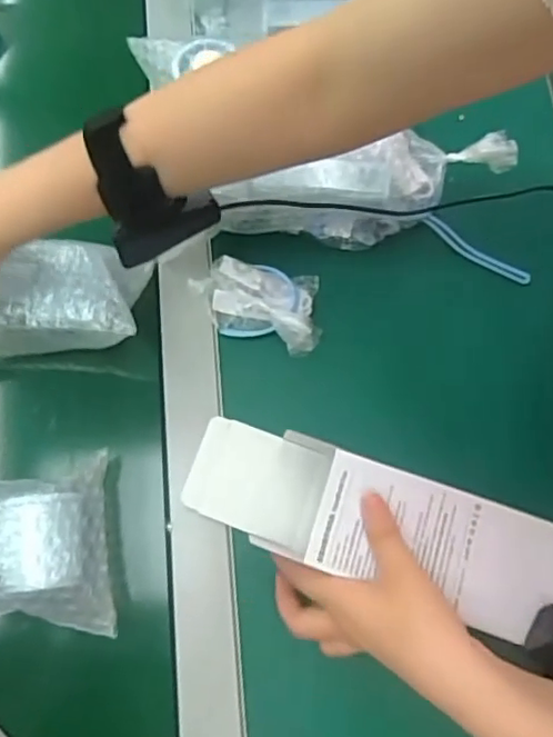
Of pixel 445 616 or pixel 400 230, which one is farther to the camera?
pixel 400 230

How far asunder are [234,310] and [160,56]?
0.203 m

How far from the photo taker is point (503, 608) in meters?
0.398

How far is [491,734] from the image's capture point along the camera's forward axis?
1.103ft

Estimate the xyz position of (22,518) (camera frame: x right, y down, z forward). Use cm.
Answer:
(-15.8, 9.2, 40.8)

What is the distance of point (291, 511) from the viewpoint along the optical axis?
470mm

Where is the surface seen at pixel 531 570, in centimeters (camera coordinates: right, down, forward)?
(14.5, 11.5, 40.3)

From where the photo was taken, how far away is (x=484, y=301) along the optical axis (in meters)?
0.520

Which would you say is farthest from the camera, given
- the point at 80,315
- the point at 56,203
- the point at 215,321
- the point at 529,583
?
the point at 215,321

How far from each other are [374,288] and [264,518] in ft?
0.631

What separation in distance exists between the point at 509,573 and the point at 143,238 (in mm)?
292

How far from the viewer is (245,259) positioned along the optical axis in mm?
501

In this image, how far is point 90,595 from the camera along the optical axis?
1.382 ft

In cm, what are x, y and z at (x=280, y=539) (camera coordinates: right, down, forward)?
(0.1, 11.6, 46.4)

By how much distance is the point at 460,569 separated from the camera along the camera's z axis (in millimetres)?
404

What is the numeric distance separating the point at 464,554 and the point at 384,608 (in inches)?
2.68

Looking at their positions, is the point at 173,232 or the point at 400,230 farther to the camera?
the point at 400,230

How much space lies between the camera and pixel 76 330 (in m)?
0.446

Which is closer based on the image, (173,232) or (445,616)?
(445,616)

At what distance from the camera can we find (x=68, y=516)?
0.416 m

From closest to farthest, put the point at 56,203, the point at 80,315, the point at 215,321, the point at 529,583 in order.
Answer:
the point at 56,203 → the point at 529,583 → the point at 80,315 → the point at 215,321

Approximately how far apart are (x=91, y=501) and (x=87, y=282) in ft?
0.479

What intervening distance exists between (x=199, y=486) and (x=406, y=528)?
14.7 cm
